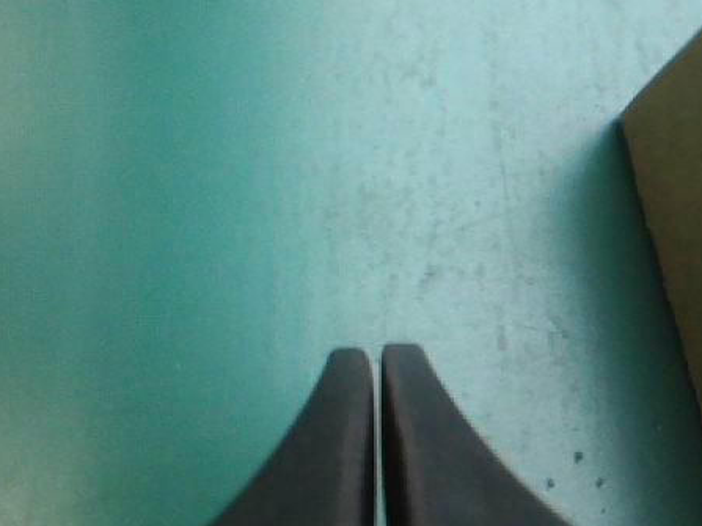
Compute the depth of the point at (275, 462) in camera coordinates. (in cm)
Approx. 8.7 cm.

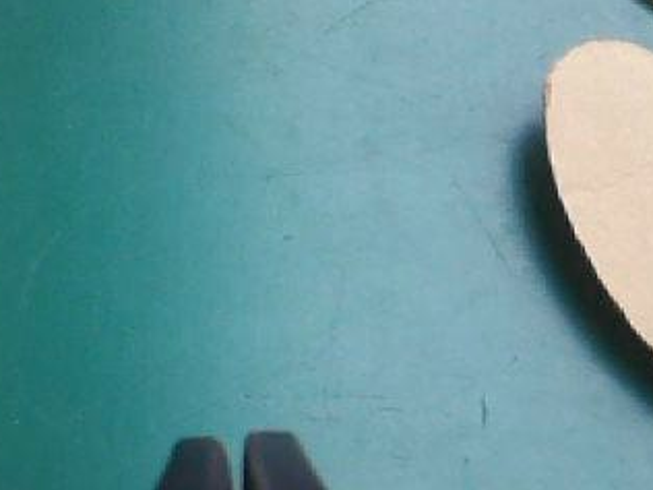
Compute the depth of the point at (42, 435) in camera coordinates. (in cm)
Approx. 23.3 cm.

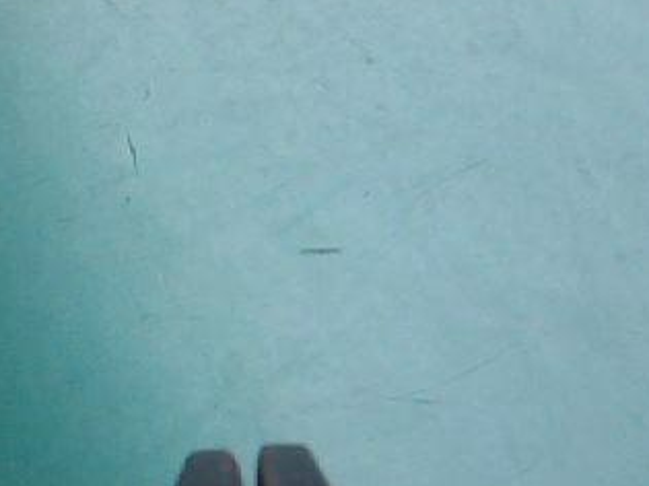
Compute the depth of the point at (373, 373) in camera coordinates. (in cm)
Approx. 22.6 cm.

